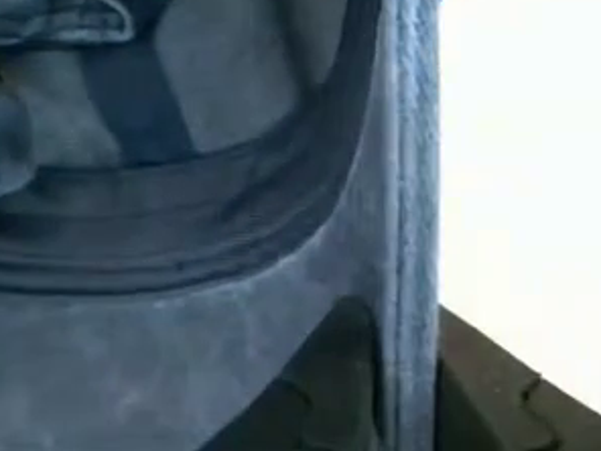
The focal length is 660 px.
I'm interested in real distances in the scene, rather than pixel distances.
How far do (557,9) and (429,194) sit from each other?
3.52 inches

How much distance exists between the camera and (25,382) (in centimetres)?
15.4

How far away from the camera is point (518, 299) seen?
0.509 ft

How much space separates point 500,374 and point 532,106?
8.8 centimetres

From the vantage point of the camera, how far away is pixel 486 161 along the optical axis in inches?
5.83

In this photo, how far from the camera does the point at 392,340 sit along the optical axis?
3.07 inches

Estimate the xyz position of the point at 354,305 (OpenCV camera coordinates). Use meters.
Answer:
(0.008, 0.012, 0.100)

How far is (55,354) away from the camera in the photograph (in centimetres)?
15.4

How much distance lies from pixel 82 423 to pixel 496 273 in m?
0.10

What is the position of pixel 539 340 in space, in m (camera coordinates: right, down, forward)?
(0.058, 0.028, 0.157)

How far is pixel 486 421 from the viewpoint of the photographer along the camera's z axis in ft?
0.21

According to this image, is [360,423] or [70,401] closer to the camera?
[360,423]

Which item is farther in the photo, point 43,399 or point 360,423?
point 43,399

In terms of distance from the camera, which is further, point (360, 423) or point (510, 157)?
point (510, 157)

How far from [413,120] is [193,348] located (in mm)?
100

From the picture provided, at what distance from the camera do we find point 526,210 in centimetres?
15.0

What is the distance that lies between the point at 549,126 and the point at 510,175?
14mm

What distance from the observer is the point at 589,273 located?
0.15 meters

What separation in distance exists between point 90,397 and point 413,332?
0.340ft

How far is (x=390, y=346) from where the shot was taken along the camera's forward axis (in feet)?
0.26

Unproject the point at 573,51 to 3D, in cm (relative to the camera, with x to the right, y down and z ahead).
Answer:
(6.1, -3.9, 14.2)
